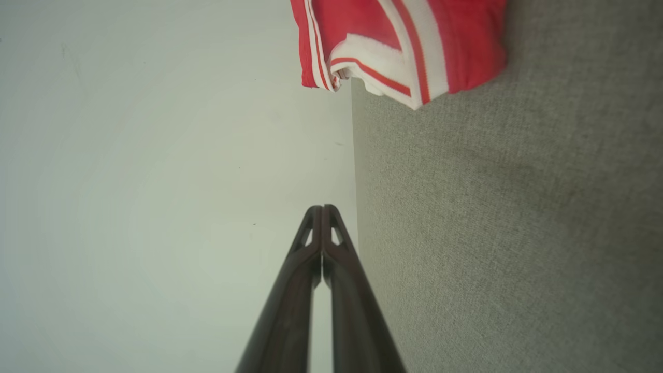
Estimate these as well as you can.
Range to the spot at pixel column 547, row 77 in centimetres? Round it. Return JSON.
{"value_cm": 10}
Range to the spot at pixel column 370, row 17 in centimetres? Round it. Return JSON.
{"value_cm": 13}
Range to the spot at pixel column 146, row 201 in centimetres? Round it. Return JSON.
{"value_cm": 58}
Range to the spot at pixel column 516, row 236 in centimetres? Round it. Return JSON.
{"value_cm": 12}
